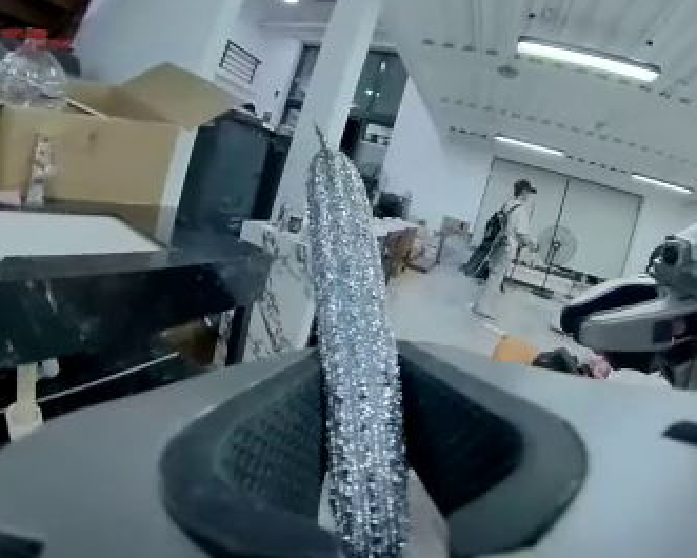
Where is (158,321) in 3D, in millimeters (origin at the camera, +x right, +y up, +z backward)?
(-398, -106, -643)

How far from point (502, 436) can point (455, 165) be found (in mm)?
5539

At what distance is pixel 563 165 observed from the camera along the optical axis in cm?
456.5

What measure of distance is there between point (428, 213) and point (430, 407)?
5.469 meters

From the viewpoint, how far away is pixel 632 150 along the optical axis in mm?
3481

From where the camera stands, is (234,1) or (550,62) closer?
(234,1)

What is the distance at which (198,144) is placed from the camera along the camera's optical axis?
4.474 feet

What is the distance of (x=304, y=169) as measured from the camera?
1898mm

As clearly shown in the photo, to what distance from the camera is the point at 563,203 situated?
4799 mm

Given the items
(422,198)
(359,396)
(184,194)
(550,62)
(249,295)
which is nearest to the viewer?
(359,396)

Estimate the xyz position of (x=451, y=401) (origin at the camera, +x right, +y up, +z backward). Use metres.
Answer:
(0.027, -0.033, -0.084)

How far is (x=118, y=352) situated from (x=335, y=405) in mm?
1211

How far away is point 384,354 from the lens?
0.093 m

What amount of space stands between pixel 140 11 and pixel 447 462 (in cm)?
228.9

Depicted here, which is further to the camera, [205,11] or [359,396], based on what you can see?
[205,11]

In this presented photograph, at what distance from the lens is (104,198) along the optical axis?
33.02 inches

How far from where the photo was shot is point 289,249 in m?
1.411

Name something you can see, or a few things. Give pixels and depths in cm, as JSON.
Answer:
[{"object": "scrubber", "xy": [352, 333], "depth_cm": 9.2}]
